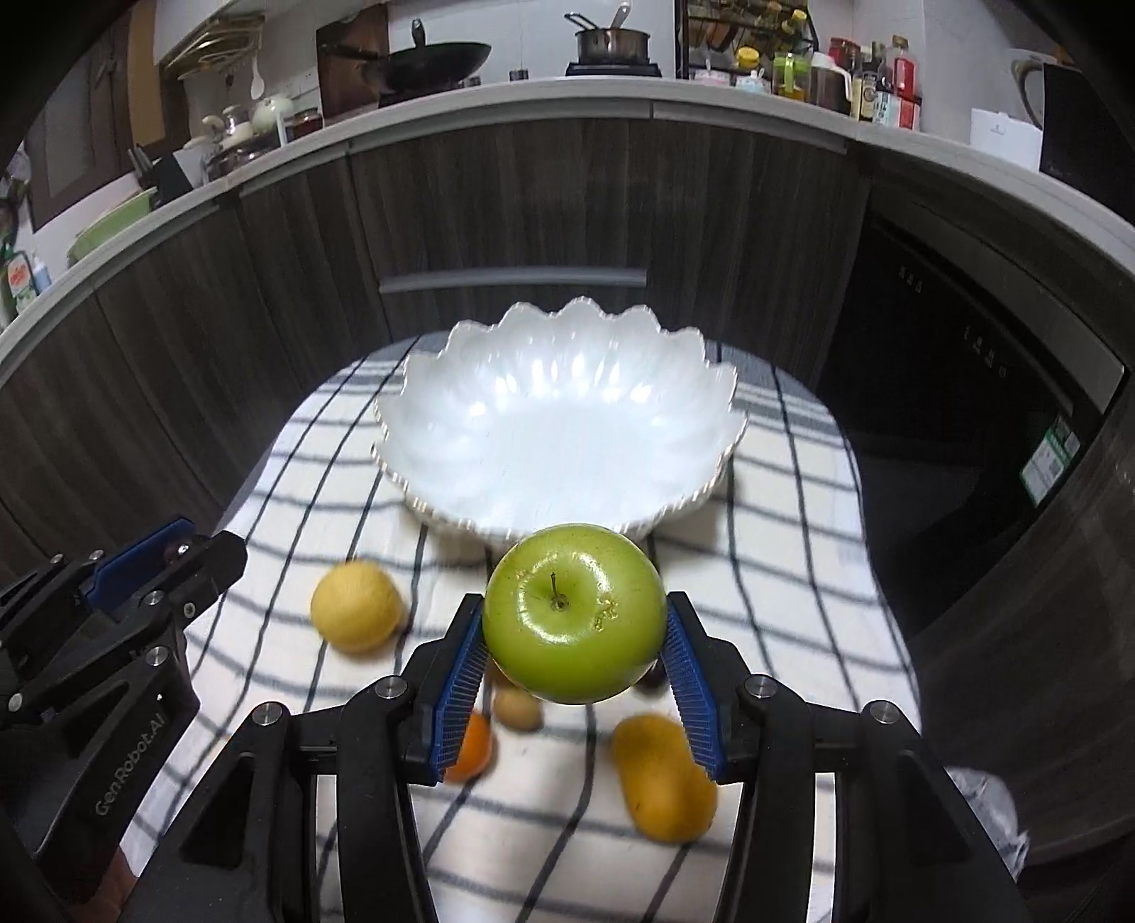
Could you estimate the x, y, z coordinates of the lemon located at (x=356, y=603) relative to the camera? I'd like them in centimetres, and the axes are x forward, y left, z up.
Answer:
[22.7, 12.7, -6.7]
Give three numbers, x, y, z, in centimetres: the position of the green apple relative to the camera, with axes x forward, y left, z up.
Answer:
[9.4, 0.0, -2.9]
